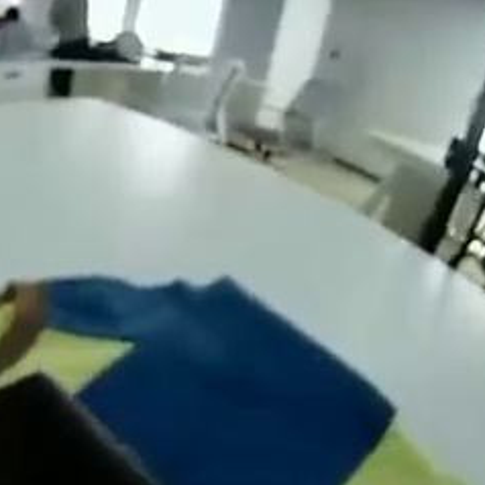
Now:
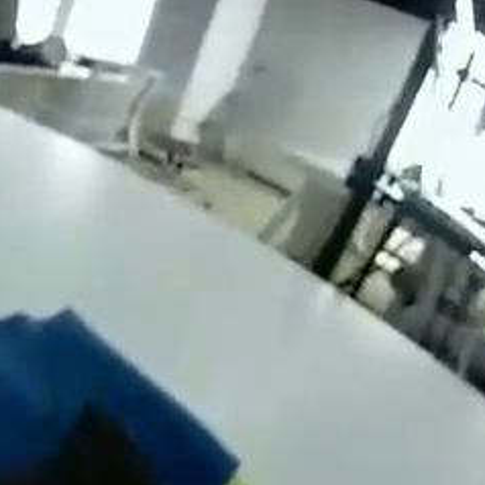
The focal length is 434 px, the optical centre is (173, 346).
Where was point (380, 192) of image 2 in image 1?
[477, 173]
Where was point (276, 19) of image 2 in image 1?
[345, 4]
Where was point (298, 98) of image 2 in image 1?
[377, 82]
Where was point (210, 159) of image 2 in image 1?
[298, 147]
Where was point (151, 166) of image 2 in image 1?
[242, 154]
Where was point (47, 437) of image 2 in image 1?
[229, 387]
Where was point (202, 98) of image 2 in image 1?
[284, 86]
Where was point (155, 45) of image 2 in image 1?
[229, 36]
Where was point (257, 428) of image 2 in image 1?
[402, 385]
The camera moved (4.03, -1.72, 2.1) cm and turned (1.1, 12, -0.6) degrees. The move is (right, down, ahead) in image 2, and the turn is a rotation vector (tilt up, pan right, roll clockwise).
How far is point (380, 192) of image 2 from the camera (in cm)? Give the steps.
Same point in image 1: (477, 173)
Lens distortion: too large to triangulate
Estimated depth ≈ 59.2 cm
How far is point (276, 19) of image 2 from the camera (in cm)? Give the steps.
Same point in image 1: (345, 4)
Lens distortion: too large to triangulate
Estimated depth ≈ 357.6 cm
